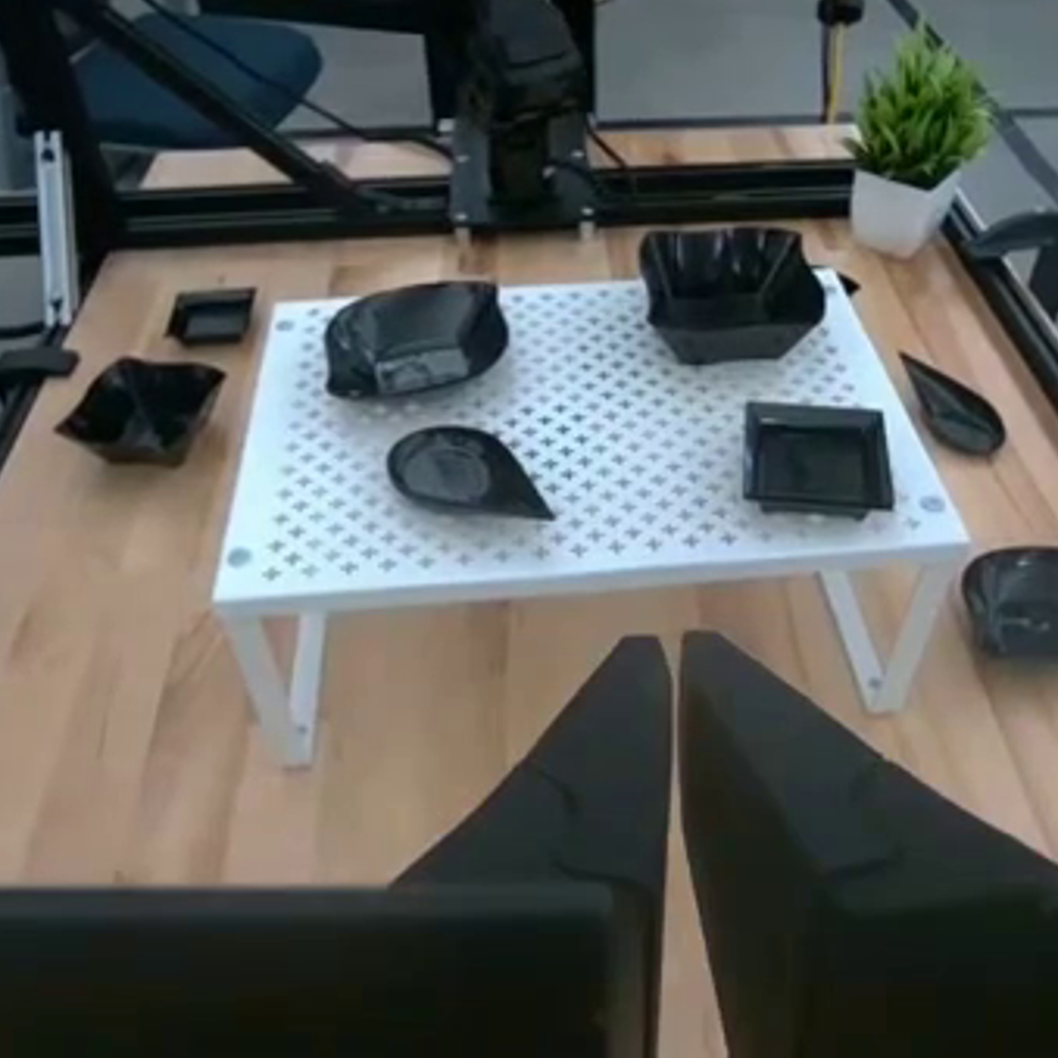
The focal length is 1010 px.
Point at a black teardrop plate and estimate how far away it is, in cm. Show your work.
Location: (457, 475)
Opposite edges: (387, 464), (524, 476)
Apparent size = √((524 - 387)² + (476 - 464)²) = 138 px
True size ≈ 6.2 cm
Depth = focal length · true size / apparent size = 1010 · 6.2 / 138 = 45.4 cm
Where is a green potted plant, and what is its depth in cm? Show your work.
Location: (922, 117)
Opposite edges: (859, 118), (957, 174)
Apparent size = √((957 - 859)² + (174 - 118)²) = 113 px
True size ≈ 8.7 cm
Depth = focal length · true size / apparent size = 1010 · 8.7 / 113 = 77.8 cm
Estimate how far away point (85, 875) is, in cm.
46.5
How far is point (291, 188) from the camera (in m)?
0.886
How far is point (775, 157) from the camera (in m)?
0.935
